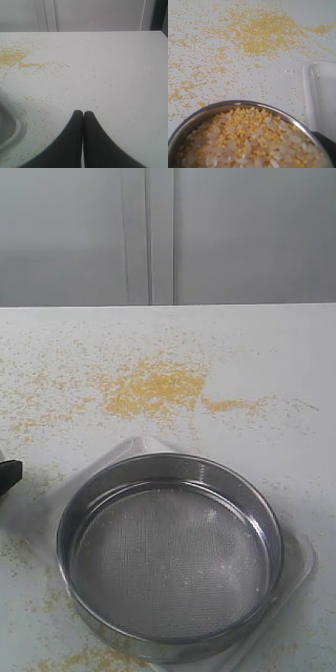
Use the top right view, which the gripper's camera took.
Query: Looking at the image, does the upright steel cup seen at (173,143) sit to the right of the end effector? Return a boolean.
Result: False
